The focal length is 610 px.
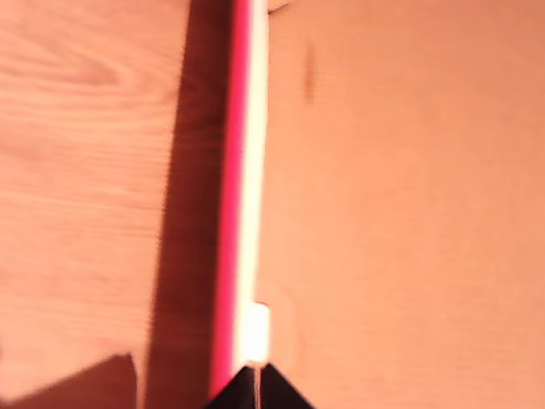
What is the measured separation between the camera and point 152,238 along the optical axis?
0.853ft

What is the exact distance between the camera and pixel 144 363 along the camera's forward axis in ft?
0.76

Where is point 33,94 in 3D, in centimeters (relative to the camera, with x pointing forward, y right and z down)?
(25.8, -10.0, -4.6)

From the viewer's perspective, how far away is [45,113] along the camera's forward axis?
0.26 metres

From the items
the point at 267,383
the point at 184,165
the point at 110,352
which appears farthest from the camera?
the point at 184,165

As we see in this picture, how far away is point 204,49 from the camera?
32.7cm

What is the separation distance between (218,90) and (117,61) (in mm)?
53

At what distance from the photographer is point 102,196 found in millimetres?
255

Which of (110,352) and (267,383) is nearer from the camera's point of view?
(267,383)

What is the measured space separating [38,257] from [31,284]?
0.038 ft

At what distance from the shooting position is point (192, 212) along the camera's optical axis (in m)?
0.28

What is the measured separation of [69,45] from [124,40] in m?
0.03

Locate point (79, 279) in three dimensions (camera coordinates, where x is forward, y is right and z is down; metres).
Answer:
(0.234, -0.075, 0.029)

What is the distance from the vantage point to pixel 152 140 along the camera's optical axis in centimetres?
28.3

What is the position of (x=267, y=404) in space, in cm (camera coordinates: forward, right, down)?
(10.9, -0.1, 3.6)

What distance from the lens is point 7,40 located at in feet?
0.86

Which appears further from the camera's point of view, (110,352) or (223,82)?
(223,82)

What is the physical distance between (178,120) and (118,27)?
0.175 feet

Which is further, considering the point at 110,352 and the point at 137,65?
the point at 137,65

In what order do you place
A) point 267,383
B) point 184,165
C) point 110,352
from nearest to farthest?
point 267,383, point 110,352, point 184,165

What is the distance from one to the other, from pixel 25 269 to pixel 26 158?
0.05m

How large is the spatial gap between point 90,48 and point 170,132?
5.2 cm

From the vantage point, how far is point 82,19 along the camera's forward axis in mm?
291
